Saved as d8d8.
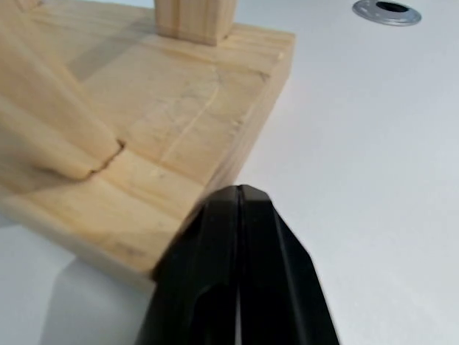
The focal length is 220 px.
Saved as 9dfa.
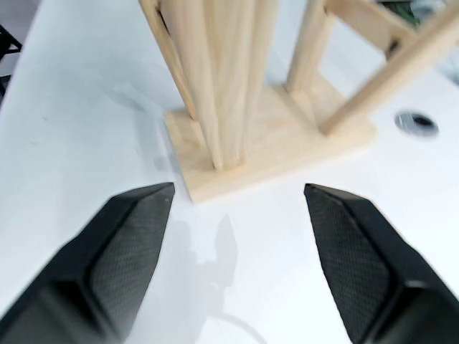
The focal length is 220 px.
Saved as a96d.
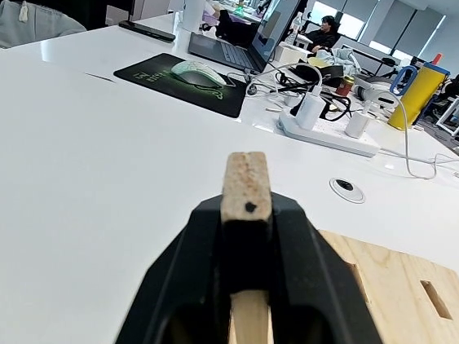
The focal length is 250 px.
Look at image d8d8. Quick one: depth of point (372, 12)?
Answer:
23.1 centimetres
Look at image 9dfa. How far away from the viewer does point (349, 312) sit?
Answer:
6.7 centimetres
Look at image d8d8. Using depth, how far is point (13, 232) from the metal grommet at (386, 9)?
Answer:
34.3 centimetres
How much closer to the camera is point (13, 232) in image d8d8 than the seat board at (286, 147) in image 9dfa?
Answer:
17.3 centimetres
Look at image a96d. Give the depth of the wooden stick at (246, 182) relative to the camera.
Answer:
7.4 centimetres
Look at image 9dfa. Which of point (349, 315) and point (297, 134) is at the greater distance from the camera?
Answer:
point (297, 134)
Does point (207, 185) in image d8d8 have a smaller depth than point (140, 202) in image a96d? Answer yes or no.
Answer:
yes
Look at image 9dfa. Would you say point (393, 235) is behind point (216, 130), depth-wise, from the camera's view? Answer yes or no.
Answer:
no
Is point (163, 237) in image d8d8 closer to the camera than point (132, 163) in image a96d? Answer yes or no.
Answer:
yes
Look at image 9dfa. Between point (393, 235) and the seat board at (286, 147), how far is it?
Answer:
21.2 centimetres
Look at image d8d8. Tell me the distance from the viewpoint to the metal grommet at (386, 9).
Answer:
23.3 centimetres
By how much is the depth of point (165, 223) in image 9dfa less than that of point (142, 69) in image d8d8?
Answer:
3.1 centimetres
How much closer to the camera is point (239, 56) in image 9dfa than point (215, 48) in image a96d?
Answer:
81.8 centimetres
